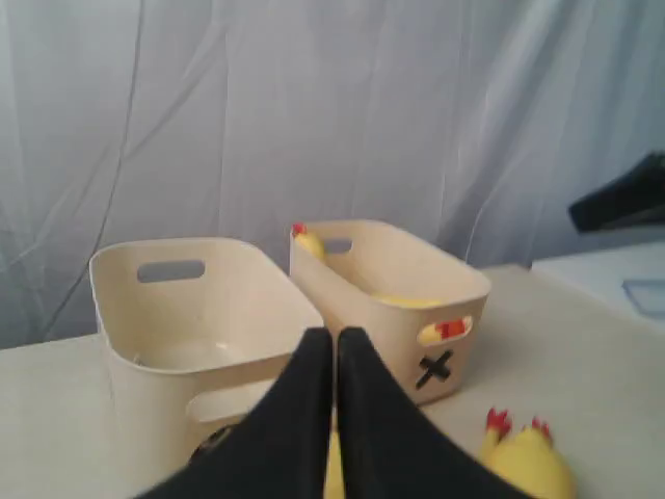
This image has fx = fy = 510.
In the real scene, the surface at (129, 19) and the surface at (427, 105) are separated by 52 cm, point to point.
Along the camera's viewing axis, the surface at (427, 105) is 94 cm out.
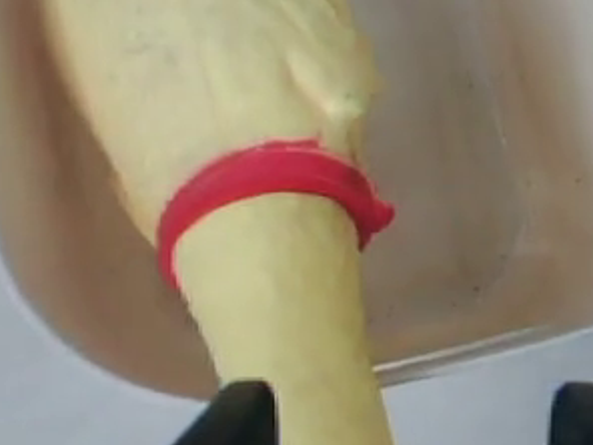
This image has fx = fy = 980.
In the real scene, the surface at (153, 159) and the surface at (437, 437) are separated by 18 cm, point to point.
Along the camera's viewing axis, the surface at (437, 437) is 36 cm out.
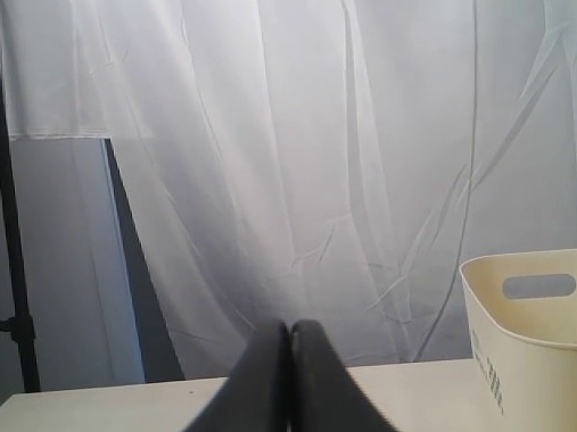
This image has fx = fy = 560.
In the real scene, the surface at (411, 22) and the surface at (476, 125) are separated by 17 cm, point to point.
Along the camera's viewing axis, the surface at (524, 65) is 76 cm out.
